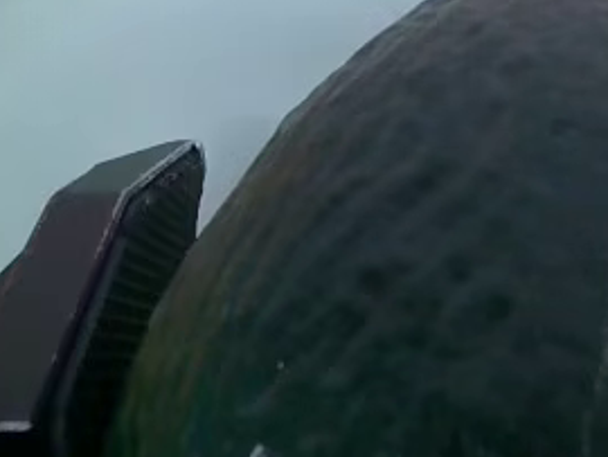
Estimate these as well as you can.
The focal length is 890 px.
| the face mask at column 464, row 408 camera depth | no face mask in view |
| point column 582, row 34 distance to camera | 7.0 cm |
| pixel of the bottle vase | not found |
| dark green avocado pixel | column 525, row 318 |
